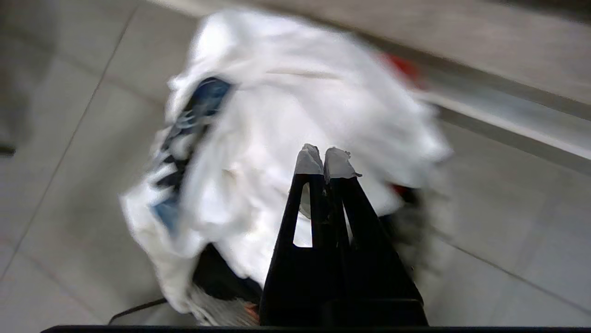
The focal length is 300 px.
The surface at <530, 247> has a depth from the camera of 58 centimetres.
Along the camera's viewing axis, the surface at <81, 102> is 98 centimetres out.
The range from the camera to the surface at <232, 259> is 39 centimetres.
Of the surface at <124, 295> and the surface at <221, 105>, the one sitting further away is the surface at <124, 295>.
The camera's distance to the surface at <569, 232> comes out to 57 centimetres.
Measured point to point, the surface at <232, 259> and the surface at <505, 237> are 55 centimetres apart.
